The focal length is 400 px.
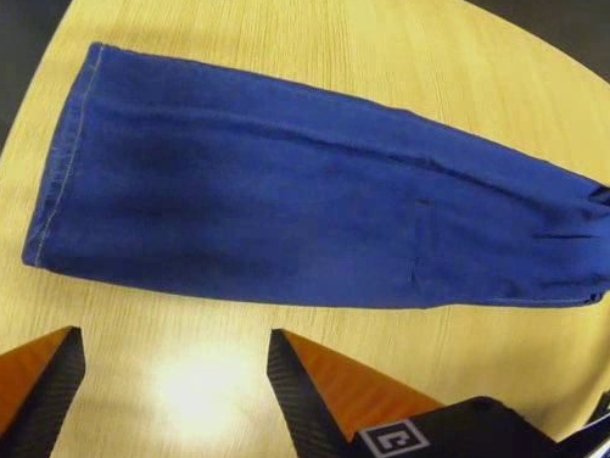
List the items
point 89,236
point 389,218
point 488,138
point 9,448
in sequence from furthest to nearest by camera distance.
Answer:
point 488,138 → point 389,218 → point 89,236 → point 9,448

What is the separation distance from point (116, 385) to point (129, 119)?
0.246 m

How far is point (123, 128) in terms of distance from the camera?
287mm

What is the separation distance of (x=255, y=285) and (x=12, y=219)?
7.88 inches

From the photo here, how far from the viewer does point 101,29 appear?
1.003 ft

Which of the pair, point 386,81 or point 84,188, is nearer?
point 84,188

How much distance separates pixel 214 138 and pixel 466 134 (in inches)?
11.96

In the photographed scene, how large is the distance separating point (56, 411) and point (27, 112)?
29.7 cm

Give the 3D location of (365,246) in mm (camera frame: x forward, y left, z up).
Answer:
(346, -55, -18)

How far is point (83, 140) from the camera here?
0.885 feet

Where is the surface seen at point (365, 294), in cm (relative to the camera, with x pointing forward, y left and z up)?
(33.4, -5.5, -6.4)

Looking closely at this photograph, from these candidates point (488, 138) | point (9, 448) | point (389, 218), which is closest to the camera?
point (9, 448)

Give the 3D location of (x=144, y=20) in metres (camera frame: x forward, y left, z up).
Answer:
(0.327, 0.156, 0.249)

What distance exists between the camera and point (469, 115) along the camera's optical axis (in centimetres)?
46.1

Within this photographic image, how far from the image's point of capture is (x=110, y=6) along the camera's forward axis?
0.316 m

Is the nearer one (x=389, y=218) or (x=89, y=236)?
(x=89, y=236)

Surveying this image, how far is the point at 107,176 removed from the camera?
27.4 cm

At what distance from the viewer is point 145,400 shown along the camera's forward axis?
25.0cm

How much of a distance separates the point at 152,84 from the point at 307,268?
227 mm

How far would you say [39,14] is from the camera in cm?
43.9

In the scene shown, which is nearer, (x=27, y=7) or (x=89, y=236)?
(x=89, y=236)

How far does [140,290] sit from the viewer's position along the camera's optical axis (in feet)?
0.882

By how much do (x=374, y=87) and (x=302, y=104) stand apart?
10.6 cm
